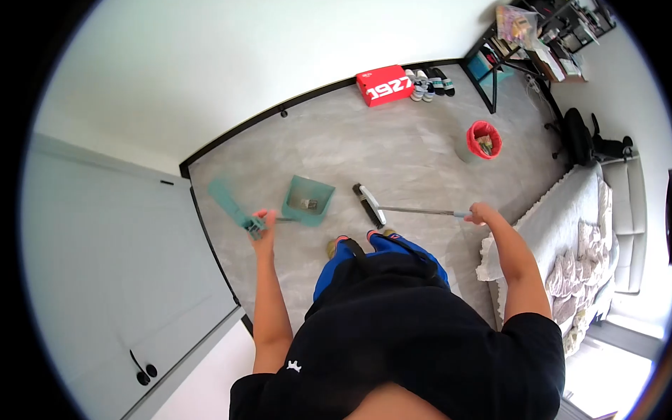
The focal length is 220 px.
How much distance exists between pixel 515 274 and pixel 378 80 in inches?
53.77

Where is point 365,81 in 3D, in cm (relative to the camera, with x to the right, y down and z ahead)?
(18.1, -85.5, 124.3)

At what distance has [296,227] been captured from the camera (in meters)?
1.356

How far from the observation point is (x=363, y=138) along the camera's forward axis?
133.2 cm

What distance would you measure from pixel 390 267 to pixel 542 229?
1.329 metres

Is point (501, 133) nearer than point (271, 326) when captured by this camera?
No

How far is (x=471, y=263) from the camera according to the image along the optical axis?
128.3 centimetres

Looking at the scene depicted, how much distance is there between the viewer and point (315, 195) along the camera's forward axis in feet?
4.320

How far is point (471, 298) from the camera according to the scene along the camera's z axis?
1.395 meters

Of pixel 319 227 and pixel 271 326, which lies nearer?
pixel 271 326

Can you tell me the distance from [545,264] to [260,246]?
149.9cm

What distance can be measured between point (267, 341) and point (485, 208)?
1.939 feet

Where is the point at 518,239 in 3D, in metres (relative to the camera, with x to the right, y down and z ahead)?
(0.385, 0.059, 0.336)

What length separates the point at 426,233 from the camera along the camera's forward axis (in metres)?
1.351

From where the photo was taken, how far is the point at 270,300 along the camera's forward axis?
1.303 feet

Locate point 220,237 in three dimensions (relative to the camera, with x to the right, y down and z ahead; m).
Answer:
(-0.774, 0.173, 1.297)

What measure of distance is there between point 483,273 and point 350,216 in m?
0.919

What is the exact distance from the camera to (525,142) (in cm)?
137.9

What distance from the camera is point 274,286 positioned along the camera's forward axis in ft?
1.420

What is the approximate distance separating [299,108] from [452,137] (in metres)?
1.120
